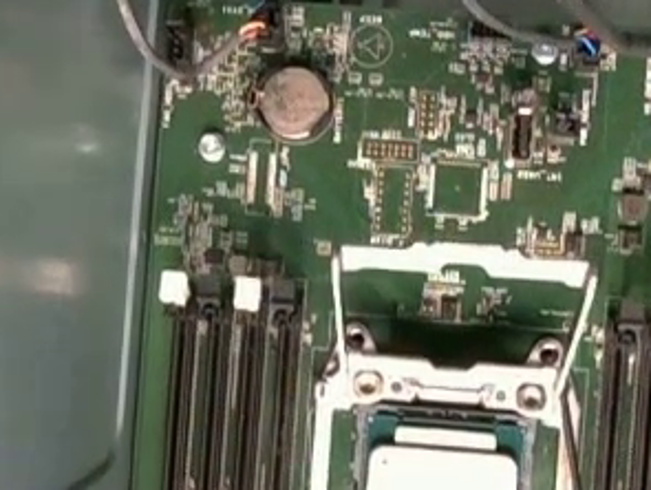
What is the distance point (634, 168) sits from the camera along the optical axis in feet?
0.799

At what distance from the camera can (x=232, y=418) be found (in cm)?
25.9

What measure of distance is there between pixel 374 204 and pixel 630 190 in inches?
2.91

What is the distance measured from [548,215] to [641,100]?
0.043m

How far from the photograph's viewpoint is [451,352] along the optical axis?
0.252 m

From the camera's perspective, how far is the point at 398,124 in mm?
252

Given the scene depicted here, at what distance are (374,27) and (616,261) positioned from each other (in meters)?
0.098

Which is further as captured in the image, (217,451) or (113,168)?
(217,451)

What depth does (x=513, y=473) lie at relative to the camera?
0.795ft

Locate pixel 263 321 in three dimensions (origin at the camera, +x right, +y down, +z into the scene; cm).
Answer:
(-1.7, 2.2, 25.4)

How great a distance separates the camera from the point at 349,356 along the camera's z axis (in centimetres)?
24.4

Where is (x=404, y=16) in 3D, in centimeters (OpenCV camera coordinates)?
(2.3, -6.7, 25.1)

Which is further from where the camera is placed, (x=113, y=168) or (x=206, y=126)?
(x=206, y=126)

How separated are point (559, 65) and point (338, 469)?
0.133 metres

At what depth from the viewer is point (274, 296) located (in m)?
0.239

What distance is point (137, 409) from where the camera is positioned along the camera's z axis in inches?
10.44

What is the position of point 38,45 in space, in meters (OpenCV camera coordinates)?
(-0.060, -0.043, 0.191)

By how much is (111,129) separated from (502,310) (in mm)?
119

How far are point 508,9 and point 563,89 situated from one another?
0.110ft

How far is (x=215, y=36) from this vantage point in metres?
0.259
